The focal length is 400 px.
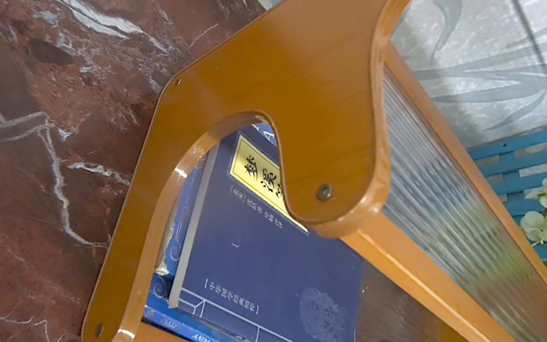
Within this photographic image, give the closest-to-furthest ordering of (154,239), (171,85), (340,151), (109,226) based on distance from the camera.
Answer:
(340,151)
(154,239)
(109,226)
(171,85)

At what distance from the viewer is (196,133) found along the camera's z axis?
233mm

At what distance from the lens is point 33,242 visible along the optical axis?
0.668 ft

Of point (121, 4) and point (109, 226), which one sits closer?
point (109, 226)

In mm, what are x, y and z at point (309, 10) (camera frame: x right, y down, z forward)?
(19, -83, 216)

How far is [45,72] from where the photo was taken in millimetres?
230

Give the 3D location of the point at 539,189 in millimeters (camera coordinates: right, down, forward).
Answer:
(332, 19, 549)

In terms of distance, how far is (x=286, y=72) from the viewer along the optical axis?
0.666ft

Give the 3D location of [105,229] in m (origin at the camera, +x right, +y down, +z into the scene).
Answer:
(-0.106, 0.033, 0.239)

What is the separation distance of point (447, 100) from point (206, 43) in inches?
16.64

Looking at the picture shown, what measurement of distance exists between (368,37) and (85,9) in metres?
0.204

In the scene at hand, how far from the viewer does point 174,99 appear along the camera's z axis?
0.894ft

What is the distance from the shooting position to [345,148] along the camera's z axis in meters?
0.158

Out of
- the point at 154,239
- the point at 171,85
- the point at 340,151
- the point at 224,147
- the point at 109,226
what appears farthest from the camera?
the point at 171,85

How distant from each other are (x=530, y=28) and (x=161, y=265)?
0.534 meters

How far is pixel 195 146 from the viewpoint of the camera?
0.754 feet

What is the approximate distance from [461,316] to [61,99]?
0.252 meters

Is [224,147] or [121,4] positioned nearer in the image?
[224,147]

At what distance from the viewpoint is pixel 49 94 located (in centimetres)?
22.8

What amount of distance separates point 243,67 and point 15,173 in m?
0.140

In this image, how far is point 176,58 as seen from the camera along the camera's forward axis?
32.8 centimetres

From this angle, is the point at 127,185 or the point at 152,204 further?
the point at 127,185

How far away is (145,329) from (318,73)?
0.521 ft
